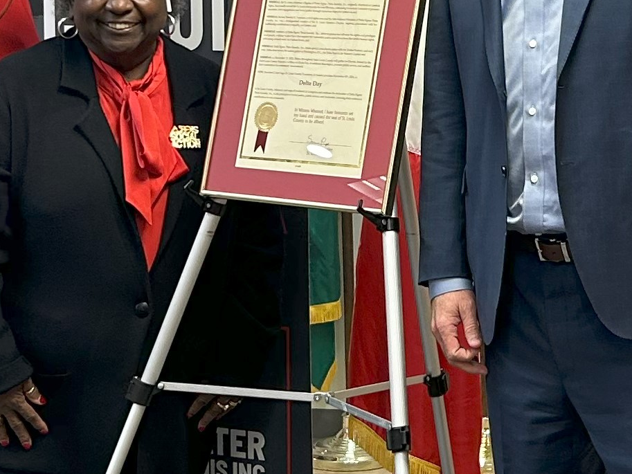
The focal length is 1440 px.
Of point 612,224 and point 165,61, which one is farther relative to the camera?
point 165,61

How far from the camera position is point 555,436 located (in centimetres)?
214

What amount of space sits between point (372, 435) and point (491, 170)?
929 millimetres

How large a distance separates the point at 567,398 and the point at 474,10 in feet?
1.92

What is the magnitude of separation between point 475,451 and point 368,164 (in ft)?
3.04

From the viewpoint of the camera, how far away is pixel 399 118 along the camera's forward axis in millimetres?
2117

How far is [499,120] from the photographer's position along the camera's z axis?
2.07 metres

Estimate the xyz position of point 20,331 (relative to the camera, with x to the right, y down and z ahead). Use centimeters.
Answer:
(-49, 16, 242)

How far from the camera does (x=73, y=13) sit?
2445 mm

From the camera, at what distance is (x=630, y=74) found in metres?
1.96

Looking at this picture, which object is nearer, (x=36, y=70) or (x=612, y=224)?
(x=612, y=224)

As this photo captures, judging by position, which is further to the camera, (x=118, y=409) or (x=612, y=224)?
(x=118, y=409)

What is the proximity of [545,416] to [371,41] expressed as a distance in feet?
2.01

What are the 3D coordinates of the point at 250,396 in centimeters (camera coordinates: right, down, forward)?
(-10, 25, 227)

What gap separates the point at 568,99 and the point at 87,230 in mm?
849

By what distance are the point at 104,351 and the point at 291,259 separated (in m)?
0.50

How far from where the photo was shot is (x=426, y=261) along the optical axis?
7.22 feet

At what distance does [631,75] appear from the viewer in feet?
6.42

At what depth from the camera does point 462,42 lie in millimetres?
2129

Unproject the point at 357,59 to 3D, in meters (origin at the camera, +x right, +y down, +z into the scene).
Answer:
(0.06, -0.27, 2.16)

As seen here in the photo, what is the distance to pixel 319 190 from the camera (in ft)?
7.12
